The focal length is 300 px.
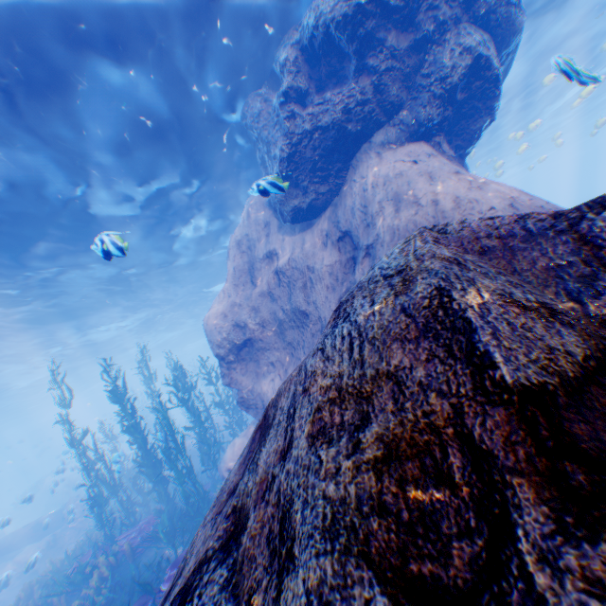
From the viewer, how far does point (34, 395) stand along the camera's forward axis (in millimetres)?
37031

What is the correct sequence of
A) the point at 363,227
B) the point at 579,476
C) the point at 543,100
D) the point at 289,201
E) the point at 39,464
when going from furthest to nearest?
the point at 39,464, the point at 543,100, the point at 289,201, the point at 363,227, the point at 579,476

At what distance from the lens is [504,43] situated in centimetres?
709

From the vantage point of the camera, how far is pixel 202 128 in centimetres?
998

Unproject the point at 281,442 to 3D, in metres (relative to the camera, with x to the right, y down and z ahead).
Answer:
(-0.12, 0.77, 1.67)

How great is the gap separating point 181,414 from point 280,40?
53.1m

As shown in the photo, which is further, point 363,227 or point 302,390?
point 363,227

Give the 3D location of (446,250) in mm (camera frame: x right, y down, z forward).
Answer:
(904, -331, 1909)

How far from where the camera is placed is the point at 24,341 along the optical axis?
1977 centimetres

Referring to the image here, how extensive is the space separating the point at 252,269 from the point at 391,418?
957 cm

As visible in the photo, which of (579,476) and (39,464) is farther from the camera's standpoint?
(39,464)

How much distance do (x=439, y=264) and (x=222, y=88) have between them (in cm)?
1001

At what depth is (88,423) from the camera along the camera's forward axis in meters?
56.8

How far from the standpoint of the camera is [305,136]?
7.65 meters

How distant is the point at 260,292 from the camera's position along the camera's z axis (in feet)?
32.7

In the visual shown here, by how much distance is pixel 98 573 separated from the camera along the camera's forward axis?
30.9 feet

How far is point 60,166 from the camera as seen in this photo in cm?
882

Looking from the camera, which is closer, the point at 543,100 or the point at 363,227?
the point at 363,227

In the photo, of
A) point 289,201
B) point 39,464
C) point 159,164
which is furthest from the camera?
point 39,464

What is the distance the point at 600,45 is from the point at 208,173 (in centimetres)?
2531

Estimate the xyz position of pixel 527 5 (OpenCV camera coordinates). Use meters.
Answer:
(8.79, -11.64, 11.84)

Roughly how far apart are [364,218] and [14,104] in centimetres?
831

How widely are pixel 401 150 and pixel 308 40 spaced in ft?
11.0
